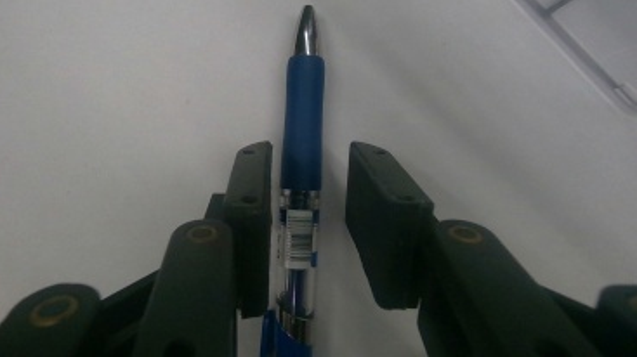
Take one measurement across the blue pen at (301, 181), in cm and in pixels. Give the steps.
True span: about 1.1 cm
Opposite edges: (282, 180), (320, 182)
Span in pixels = sqrt((320 - 282)^2 + (182 - 180)^2) = 38 px
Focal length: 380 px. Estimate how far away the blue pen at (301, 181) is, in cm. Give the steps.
Depth = focal length * true span / span in pixels = 380 * 1.1 / 38 = 11.0 cm
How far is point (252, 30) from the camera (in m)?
0.12
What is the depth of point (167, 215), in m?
0.12
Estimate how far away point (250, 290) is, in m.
0.07
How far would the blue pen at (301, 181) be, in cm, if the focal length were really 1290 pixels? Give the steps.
Depth = focal length * true span / span in pixels = 1290 * 1.1 / 38 = 37.3 cm
